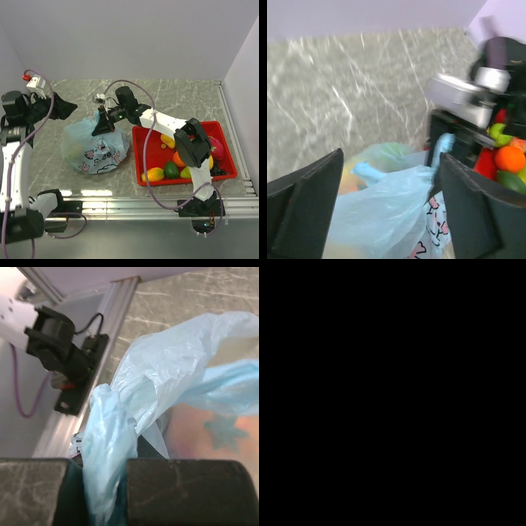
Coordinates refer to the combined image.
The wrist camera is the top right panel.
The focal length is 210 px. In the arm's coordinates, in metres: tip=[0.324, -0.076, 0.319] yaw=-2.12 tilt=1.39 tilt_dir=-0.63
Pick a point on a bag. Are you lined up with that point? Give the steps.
Bag: pixel (389, 210)
Spot straight below the gripper: (351, 194)
Error right in the image: about 0.045 m
Error up in the image: about -0.020 m
Image right, in the arm's axes = (cos(yaw), sin(yaw)) = (cos(-2.12), sin(-2.12)) = (-0.522, -0.853)
Image up, in the arm's axes = (-sin(yaw), cos(yaw)) = (0.853, -0.522)
Move = error right * image right + error up * image up = 0.045 * (-0.522, -0.853) + (-0.020) * (0.853, -0.522) = (-0.041, -0.028) m
New position = tip + move = (0.324, -0.076) + (-0.041, -0.028) = (0.283, -0.104) m
Length of the move = sqrt((-0.041)^2 + (-0.028)^2) = 0.050 m
Lined up (within 0.02 m)? 0.050 >= 0.02, so no
